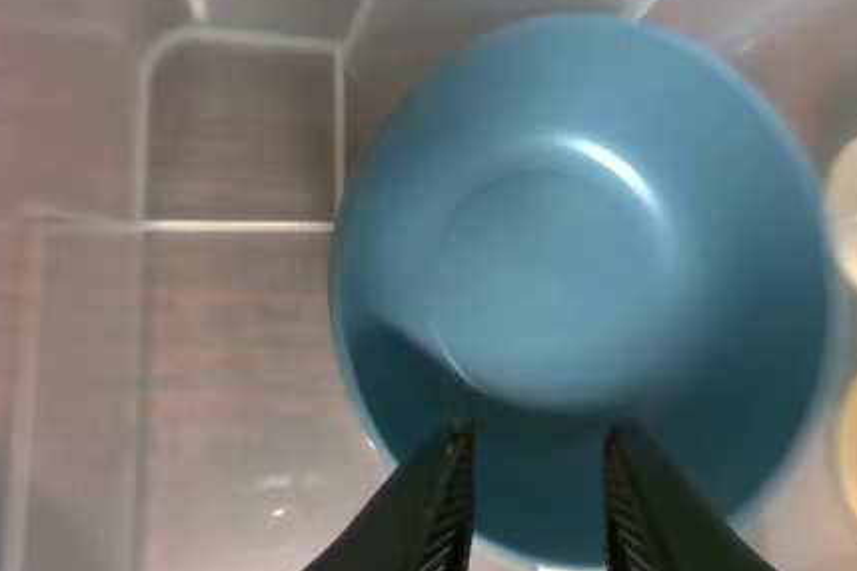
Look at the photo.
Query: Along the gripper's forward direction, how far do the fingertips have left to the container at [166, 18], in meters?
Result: Approx. 0.171 m.
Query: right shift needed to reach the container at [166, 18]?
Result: No.
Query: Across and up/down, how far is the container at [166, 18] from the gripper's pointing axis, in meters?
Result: 0.129 m left, 0.034 m up.
